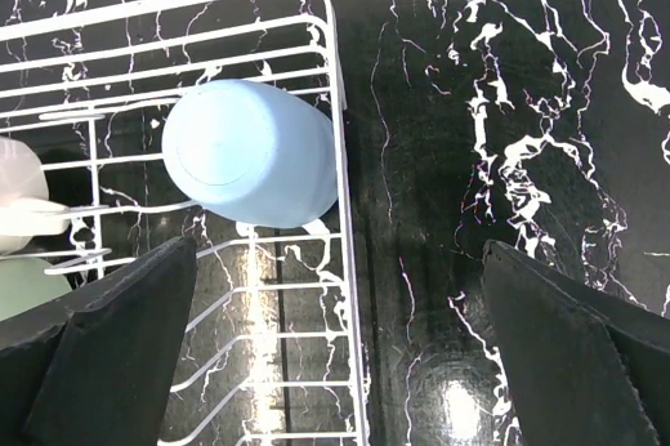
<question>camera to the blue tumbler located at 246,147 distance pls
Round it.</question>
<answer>21 cm</answer>
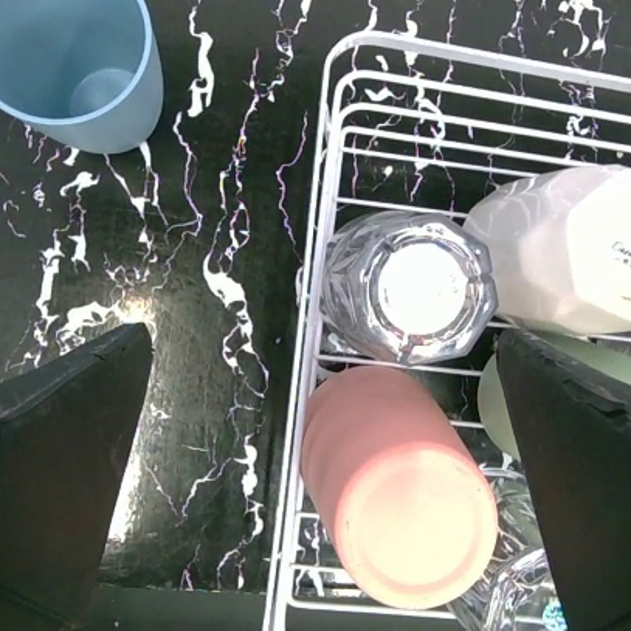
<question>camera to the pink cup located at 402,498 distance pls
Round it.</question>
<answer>21 cm</answer>
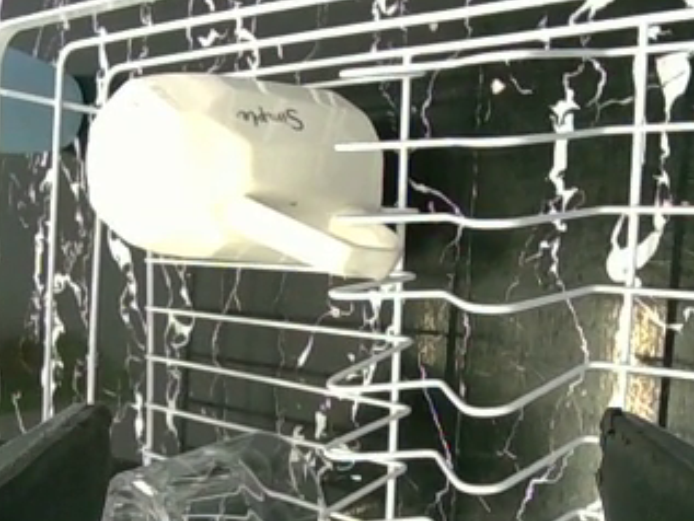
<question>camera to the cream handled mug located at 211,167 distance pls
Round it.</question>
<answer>33 cm</answer>
